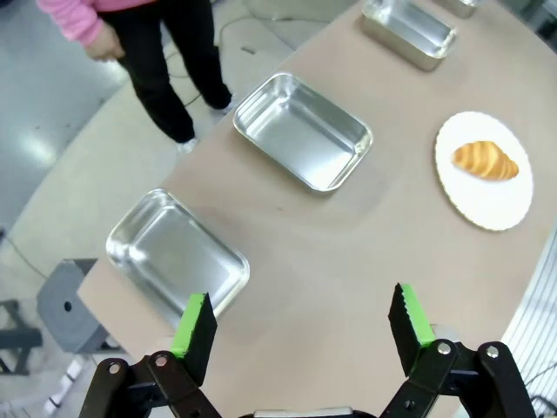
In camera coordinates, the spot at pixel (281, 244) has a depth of 45.1 centimeters.
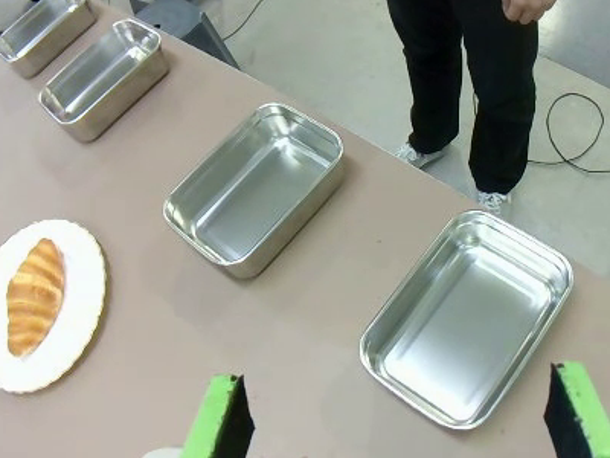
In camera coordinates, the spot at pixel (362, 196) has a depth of 59.7 centimeters.
